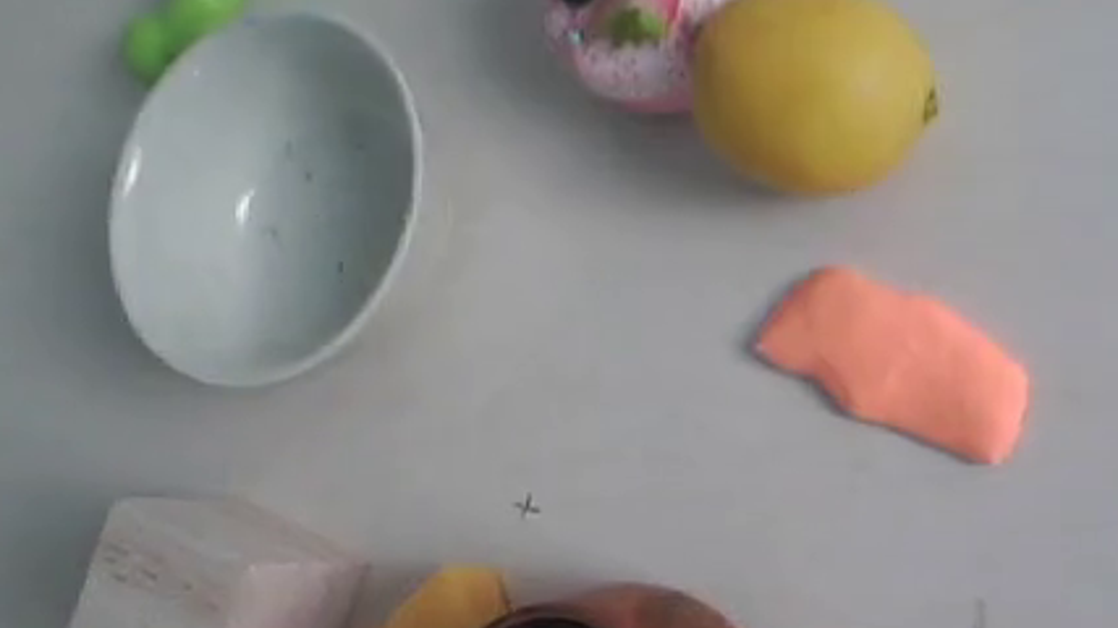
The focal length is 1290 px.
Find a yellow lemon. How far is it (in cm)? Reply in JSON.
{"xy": [815, 74], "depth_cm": 34.0}
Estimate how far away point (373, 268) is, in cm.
45.3
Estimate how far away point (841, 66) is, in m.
0.340
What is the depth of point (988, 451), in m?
0.357
